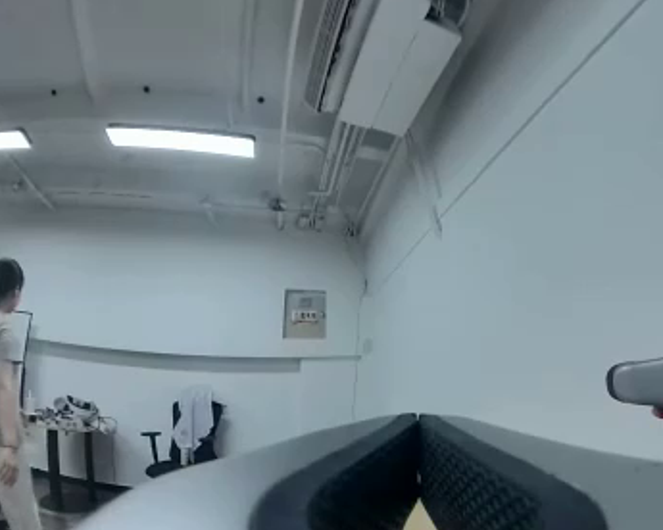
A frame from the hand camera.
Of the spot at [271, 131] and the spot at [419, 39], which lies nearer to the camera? the spot at [419, 39]
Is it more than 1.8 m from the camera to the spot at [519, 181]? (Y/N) N
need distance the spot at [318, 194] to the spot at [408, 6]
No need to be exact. about 2.0 m
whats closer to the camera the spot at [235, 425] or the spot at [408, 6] the spot at [408, 6]
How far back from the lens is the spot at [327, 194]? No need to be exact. about 3.1 m
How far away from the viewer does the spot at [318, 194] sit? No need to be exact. about 3.1 m
